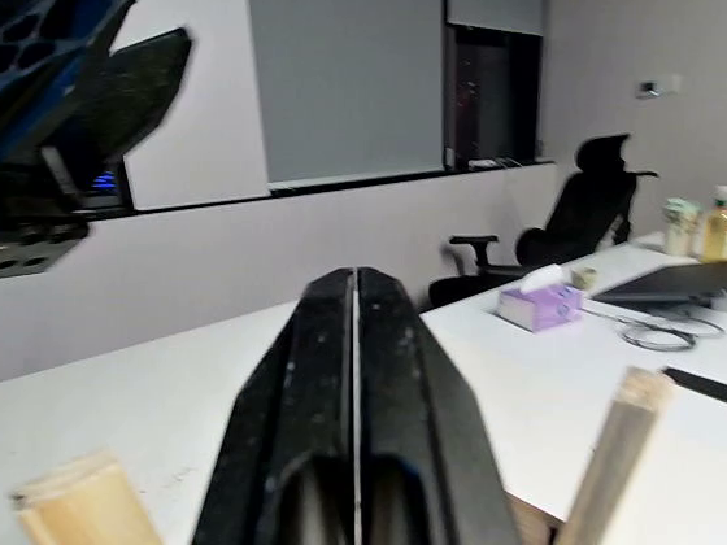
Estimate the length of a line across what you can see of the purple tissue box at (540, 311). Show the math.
Physical size ~ 6.9 cm
Endpoints: (538, 290), (542, 329)
Size in the image = sqrt((542 - 538)**2 + (329 - 290)**2) = 39 px
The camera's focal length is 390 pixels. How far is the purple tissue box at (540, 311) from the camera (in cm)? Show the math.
Depth = focal length * physical size / size in the image = 390 * 6.9 / 39 = 69.0 cm
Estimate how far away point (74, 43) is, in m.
0.099
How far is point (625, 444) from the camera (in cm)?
16.9
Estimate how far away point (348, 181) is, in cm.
167.0
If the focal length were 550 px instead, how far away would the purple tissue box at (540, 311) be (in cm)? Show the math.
Depth = focal length * physical size / size in the image = 550 * 6.9 / 39 = 97.3 cm
